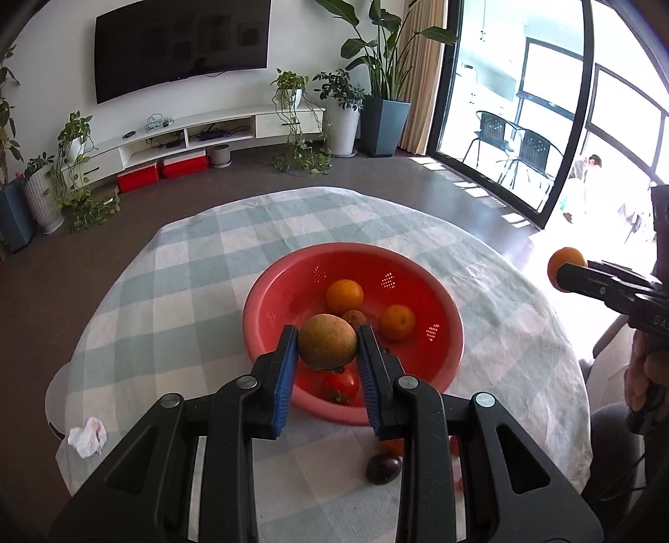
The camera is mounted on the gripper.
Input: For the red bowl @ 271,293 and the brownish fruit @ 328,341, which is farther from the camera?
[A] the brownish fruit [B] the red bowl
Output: [B]
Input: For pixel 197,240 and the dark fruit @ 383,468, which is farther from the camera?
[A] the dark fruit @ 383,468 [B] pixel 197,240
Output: [B]
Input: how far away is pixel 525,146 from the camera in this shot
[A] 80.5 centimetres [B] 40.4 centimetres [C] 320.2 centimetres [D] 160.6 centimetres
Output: [D]
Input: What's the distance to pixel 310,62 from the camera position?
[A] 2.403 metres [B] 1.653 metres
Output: [B]
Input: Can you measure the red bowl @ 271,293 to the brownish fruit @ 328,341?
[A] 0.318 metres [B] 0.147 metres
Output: [B]
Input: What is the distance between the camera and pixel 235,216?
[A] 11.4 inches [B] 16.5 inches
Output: [B]
